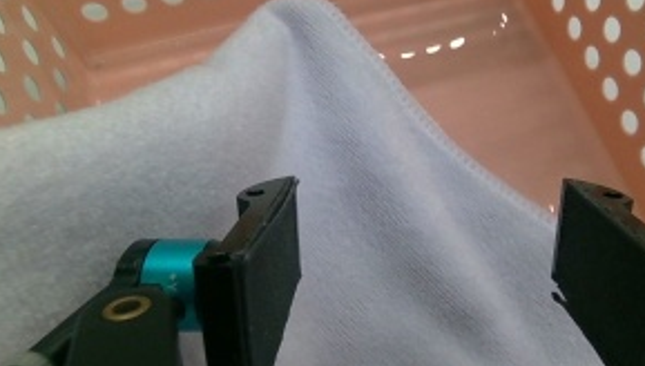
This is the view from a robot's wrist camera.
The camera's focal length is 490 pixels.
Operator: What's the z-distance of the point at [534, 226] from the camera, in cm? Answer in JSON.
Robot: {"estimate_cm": 16.4}
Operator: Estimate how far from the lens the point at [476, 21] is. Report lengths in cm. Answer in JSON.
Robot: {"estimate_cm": 21.4}
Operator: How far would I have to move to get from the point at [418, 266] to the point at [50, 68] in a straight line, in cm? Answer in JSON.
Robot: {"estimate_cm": 14.9}
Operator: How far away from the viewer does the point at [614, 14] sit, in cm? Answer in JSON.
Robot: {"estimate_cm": 16.3}
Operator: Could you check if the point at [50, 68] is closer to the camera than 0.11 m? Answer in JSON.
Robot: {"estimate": false}
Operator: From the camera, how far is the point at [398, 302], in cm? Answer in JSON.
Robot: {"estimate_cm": 16.3}
